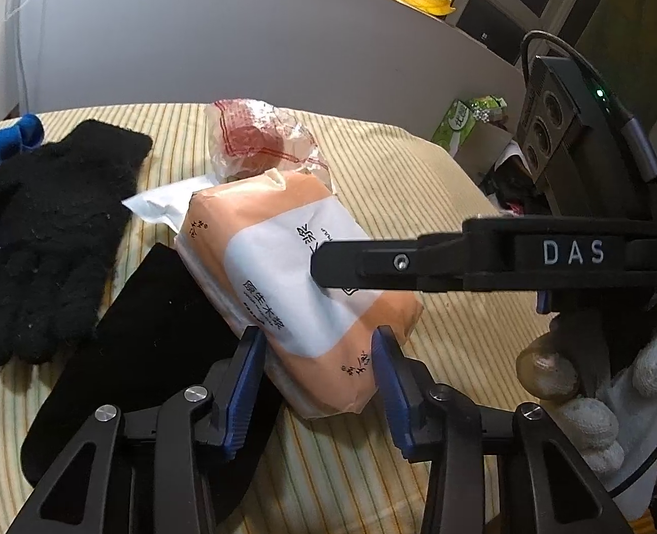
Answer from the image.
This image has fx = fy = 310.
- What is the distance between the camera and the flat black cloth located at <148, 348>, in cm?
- 12.7 cm
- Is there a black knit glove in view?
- Yes, there's one on the left side of the striped fabric.
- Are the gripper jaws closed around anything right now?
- No, they're open.
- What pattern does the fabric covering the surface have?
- It has thin stripes on a cream or pale yellow background.
